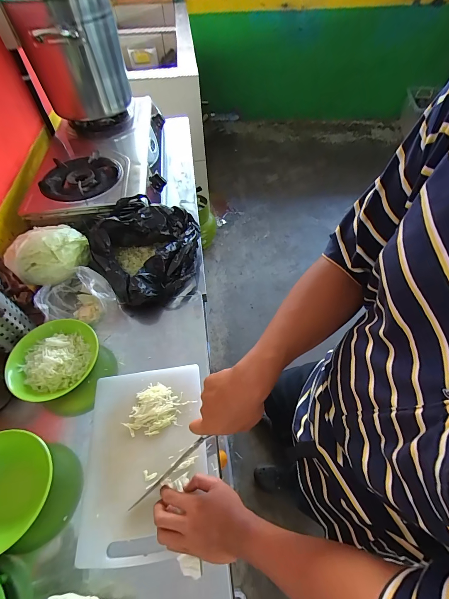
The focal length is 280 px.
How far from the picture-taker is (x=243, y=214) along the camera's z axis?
2078mm

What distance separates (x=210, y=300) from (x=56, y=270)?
103.0cm

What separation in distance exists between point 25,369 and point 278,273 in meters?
1.435

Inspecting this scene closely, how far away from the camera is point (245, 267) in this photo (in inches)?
70.68

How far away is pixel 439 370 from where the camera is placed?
0.686 ft

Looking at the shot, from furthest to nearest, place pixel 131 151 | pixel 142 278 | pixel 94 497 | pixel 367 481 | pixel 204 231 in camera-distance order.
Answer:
pixel 204 231
pixel 131 151
pixel 142 278
pixel 94 497
pixel 367 481

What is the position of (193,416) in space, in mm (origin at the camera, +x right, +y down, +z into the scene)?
(-59, 223, 518)

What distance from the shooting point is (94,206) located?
0.758m

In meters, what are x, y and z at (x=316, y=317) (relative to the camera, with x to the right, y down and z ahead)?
(0.126, 0.026, 0.385)

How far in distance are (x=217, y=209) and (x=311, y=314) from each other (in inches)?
78.60

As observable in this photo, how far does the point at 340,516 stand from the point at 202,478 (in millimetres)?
208

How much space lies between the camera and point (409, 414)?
0.747ft

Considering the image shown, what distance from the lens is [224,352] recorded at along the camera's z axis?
1.449m

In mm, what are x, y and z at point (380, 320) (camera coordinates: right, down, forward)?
(165, 23, 296)

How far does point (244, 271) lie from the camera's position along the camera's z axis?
1.779 m

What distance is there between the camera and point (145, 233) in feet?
2.341

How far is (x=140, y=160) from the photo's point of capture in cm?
116.1

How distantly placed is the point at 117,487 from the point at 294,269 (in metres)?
1.532

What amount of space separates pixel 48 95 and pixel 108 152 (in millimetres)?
337

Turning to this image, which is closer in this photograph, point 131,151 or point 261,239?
point 131,151

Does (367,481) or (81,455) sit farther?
(81,455)

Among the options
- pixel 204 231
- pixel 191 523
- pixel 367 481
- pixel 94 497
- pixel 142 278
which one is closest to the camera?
pixel 367 481

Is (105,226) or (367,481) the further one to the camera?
(105,226)
